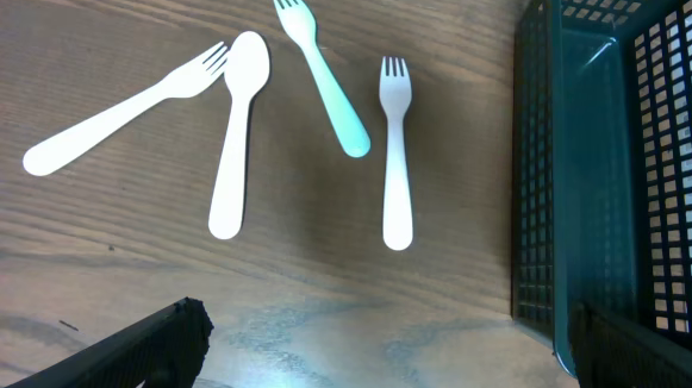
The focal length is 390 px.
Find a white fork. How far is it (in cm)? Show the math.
Pixel: (396, 91)
Edges: (395, 58), (396, 250)
Span in pixels = sqrt((396 - 395)^2 + (250 - 58)^2) = 192 px
Physical span: about 15.8 cm
Distance from the camera = focal length * physical span / span in pixels = 390 * 15.8 / 192 = 32.1 cm
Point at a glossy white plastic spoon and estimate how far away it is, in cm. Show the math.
Pixel: (247, 69)
Edges: (217, 237), (254, 32)
Span in pixels = sqrt((254 - 217)^2 + (237 - 32)^2) = 208 px
Physical span: about 16.6 cm
Distance from the camera = focal length * physical span / span in pixels = 390 * 16.6 / 208 = 31.1 cm
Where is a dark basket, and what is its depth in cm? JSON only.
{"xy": [634, 233], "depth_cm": 31.0}
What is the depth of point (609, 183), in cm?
31.9
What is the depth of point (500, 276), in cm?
29.3
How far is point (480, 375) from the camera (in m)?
0.275
